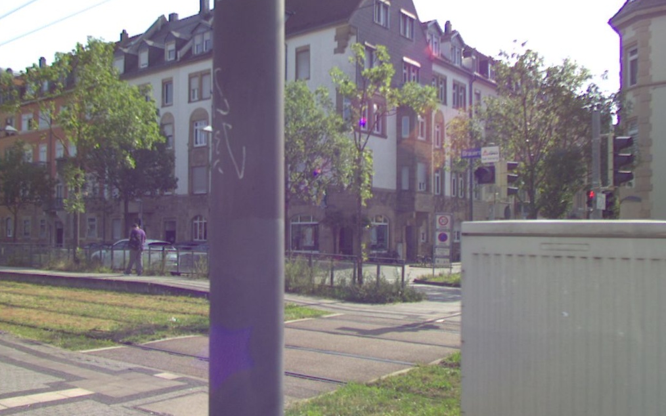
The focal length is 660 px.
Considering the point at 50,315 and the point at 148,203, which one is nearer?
the point at 50,315

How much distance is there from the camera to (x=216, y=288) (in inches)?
684

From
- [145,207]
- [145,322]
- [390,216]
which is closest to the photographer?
[145,322]

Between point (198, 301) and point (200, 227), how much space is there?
122ft

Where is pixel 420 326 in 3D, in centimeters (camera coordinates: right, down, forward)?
(151, 205, 1184)

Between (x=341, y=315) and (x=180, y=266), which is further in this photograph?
(x=180, y=266)

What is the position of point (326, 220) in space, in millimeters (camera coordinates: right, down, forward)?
(-467, 744, 41490)

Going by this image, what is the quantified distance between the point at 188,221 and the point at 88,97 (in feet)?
95.4

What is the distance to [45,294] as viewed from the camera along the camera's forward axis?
1707 centimetres

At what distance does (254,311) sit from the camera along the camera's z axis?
13871 millimetres

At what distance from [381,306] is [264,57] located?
42.3ft

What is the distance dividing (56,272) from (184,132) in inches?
1104

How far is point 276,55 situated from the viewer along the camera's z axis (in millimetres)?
2689

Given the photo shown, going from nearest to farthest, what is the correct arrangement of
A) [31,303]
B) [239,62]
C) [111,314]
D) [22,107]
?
[239,62] < [111,314] < [31,303] < [22,107]

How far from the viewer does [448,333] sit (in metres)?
11.2

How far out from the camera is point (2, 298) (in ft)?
53.0

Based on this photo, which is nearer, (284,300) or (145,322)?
(145,322)

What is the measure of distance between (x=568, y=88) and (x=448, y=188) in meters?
28.6

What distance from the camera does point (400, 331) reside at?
437 inches

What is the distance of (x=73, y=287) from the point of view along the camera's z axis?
19.0 meters

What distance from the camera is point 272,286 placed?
56.9 ft

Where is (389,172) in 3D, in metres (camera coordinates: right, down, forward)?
(3.76, -2.32, 45.24)

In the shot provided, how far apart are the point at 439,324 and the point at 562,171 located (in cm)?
1300
